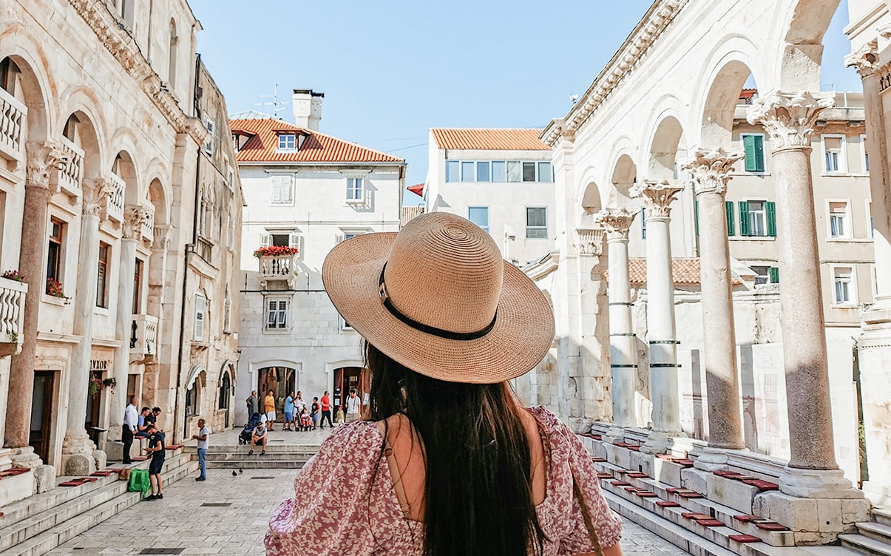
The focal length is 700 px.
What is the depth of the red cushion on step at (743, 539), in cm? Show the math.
Edges: (728, 538), (760, 538)
Real size ≈ 36.5 cm
Size in pixels = 760 − 728 = 32 px
Distance from the camera = focal length × real size ÷ size in pixels = 700 × 36.5 ÷ 32 = 798.4 cm
